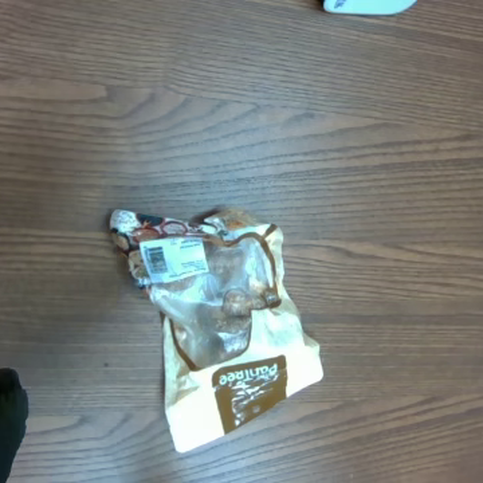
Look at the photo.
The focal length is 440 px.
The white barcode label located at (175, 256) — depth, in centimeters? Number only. 34.9
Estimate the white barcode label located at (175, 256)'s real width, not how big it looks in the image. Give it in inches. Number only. 1.8
